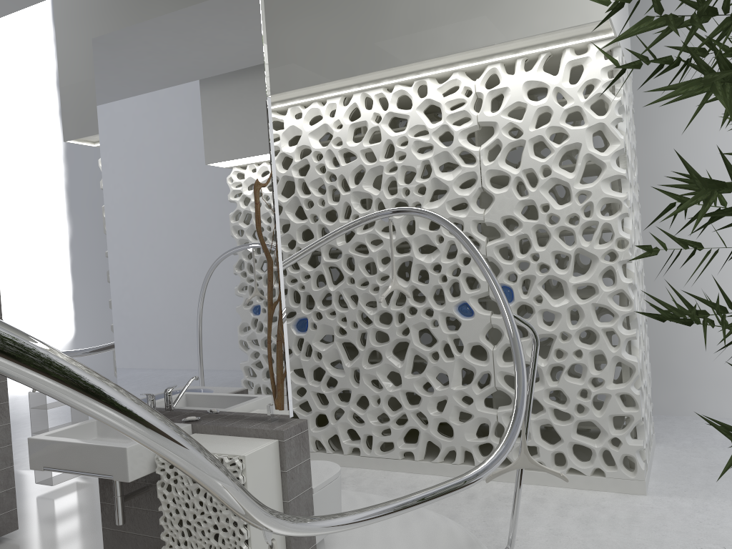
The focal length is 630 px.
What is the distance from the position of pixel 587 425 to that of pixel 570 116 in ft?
8.06

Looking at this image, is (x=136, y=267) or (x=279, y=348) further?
(x=136, y=267)

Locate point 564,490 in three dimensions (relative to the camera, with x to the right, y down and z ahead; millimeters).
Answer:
(1414, 1536, 4518)

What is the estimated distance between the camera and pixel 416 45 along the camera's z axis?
14.8ft

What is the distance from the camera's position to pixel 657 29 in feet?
20.3

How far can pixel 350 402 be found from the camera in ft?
17.5

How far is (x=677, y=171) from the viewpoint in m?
6.16

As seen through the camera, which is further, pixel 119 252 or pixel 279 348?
pixel 119 252

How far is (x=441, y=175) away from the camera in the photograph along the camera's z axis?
490 centimetres

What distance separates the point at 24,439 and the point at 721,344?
7444mm

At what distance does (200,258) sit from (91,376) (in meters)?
2.24

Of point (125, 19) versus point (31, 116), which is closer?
point (125, 19)

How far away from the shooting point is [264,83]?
288 centimetres

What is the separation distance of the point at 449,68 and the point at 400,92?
0.46m

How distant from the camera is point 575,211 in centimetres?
444

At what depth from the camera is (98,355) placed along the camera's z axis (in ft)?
32.8

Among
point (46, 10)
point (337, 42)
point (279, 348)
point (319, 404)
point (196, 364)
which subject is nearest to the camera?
point (279, 348)

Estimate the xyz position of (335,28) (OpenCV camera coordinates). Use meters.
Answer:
(-0.23, -1.86, 4.79)

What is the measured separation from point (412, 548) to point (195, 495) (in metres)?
1.35

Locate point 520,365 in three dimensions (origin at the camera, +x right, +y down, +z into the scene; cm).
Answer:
(78, 46, 321)

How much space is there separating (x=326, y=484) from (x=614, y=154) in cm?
289

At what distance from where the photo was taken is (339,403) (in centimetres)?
541

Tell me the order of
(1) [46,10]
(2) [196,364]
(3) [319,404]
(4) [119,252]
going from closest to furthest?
1. (2) [196,364]
2. (4) [119,252]
3. (3) [319,404]
4. (1) [46,10]
